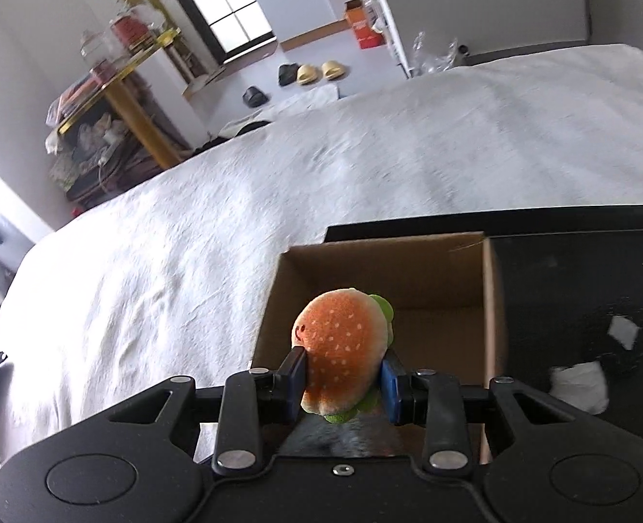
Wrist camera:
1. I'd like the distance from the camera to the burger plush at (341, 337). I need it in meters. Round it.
Approximately 0.13 meters.
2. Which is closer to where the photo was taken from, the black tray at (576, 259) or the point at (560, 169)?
The closer one is the black tray at (576, 259).
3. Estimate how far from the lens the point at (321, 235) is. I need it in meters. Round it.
It's 0.40 meters away.
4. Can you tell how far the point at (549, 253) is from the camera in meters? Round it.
It's roughly 0.26 meters from the lens.
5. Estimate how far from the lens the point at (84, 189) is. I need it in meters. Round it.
1.19 meters from the camera.
